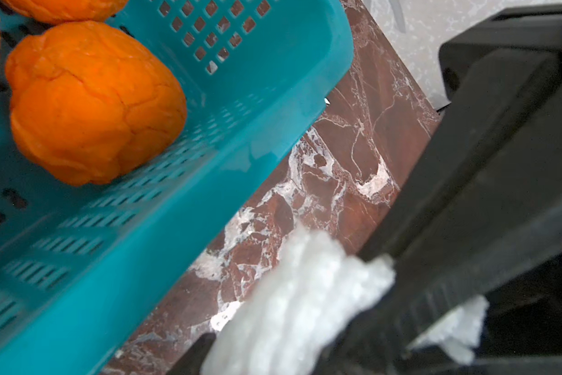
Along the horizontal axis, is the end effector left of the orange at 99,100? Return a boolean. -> False
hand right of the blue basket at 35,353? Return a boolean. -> True
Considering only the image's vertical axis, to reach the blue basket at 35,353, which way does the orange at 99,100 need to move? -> down
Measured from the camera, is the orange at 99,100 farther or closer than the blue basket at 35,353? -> farther
